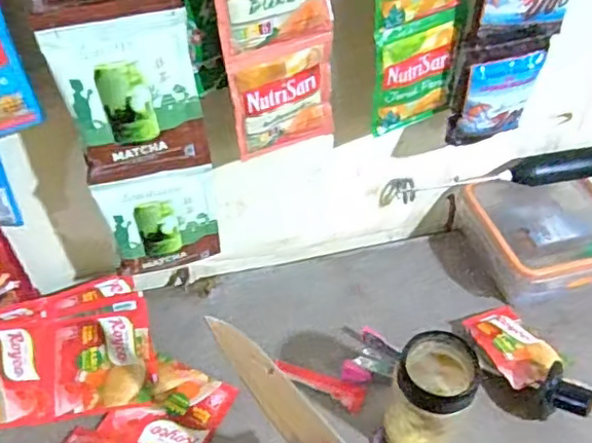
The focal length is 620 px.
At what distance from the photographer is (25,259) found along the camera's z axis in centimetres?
51.9

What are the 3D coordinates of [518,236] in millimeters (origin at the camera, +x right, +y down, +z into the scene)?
(199, 14, 547)

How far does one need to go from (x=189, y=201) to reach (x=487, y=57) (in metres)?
0.241

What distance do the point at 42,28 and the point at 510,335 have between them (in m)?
0.416

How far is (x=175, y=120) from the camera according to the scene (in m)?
0.403

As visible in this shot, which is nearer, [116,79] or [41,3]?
[41,3]

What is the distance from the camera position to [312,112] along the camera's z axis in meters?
0.466

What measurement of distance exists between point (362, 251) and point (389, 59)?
0.222 m

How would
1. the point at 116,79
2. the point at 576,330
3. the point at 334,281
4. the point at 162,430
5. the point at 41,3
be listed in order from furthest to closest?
the point at 334,281, the point at 576,330, the point at 162,430, the point at 116,79, the point at 41,3

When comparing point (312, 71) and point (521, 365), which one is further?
point (521, 365)

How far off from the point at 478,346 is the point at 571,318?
93 millimetres

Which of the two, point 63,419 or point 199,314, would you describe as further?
point 199,314

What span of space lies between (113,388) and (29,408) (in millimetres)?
64

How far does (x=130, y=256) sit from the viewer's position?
46.6cm

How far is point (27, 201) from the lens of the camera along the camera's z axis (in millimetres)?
488

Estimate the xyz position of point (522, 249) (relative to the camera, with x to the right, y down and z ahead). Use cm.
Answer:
(20.1, 2.5, 54.0)

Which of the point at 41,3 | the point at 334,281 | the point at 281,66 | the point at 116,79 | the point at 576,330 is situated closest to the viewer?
the point at 41,3

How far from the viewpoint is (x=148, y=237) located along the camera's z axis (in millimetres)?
460

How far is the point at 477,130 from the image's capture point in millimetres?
483

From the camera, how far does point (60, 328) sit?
50.8cm

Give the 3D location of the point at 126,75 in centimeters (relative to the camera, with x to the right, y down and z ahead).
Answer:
(-10.1, -8.7, 37.6)

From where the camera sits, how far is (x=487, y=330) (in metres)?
0.522

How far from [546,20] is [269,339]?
32.6cm
